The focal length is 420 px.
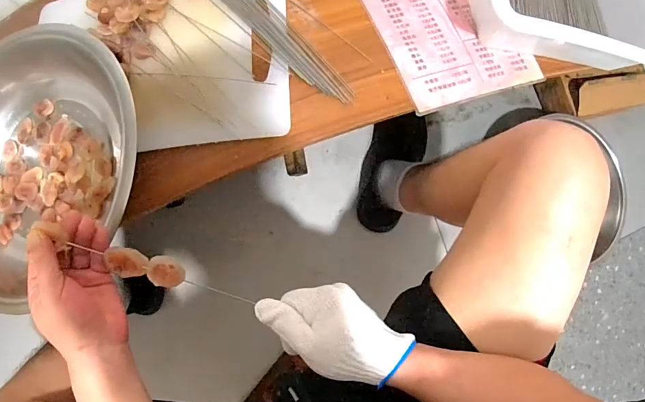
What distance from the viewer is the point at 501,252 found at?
0.36 metres

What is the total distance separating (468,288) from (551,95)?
64.4 cm

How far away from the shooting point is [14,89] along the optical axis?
42.3cm

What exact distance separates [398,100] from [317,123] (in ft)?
0.35

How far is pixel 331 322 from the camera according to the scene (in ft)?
1.16

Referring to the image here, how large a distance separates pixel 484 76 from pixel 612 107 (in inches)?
17.39

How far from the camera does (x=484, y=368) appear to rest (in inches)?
12.92

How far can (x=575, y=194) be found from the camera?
0.33 m

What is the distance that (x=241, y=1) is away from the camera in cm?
51.1

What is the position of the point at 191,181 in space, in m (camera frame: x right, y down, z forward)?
(-0.159, -0.028, 0.500)

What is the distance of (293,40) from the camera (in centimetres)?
50.9

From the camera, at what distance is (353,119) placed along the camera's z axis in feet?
1.67

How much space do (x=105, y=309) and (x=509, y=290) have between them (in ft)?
1.16

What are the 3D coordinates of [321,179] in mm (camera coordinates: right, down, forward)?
(-2, -42, 805)

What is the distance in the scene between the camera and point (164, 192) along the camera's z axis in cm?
49.6

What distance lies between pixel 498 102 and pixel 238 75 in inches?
23.69

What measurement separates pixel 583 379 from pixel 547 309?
0.70 meters

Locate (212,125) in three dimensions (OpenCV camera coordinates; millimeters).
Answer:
(-130, -94, 489)
